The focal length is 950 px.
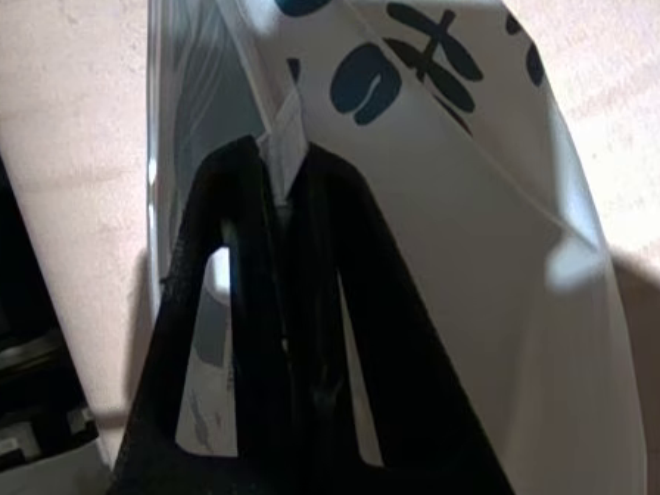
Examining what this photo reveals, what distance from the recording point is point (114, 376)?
270mm

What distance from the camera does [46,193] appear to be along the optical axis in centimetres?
26.5

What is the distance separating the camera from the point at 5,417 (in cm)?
87.9

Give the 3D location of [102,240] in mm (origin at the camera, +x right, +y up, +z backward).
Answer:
(-64, 2, -262)

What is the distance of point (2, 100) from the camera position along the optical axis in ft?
0.87

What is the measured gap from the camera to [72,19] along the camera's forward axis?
0.25 m

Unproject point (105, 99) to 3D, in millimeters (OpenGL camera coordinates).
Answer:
(-62, 41, -256)

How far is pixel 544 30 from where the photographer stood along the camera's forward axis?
249 mm

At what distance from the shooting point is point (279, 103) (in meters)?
0.13

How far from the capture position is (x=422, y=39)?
0.18 metres

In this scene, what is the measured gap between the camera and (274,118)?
5.10 inches
